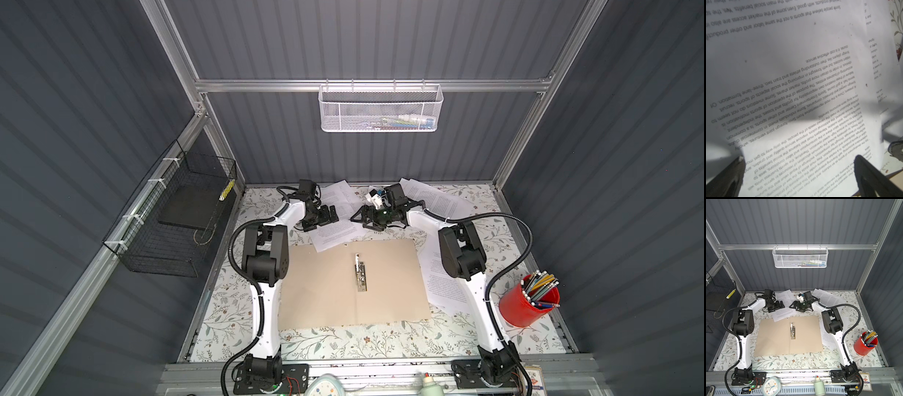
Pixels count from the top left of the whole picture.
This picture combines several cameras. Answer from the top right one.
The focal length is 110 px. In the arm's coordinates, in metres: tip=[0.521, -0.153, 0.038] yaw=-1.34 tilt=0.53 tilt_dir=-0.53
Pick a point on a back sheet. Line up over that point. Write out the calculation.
Back sheet: at (795, 102)
Where the gripper would land: (790, 150)
Error right in the picture ≈ 0.005 m
Error up in the picture ≈ 0.046 m
Picture right, in the arm's axes = (cos(yaw), sin(yaw)) = (cos(-1.34), sin(-1.34)) = (0.229, -0.973)
Picture up, in the arm's axes = (-sin(yaw), cos(yaw)) = (0.973, 0.229)
Move = error right * picture right + error up * picture up = 0.005 * (0.229, -0.973) + 0.046 * (0.973, 0.229) = (0.046, 0.006) m
Target = tip + move = (0.521, -0.153) + (0.046, 0.006) = (0.567, -0.147) m
Distance to move = sqrt(0.046^2 + 0.006^2) = 0.046 m
Already lined up (within 0.02 m)? 0.046 >= 0.02, so no
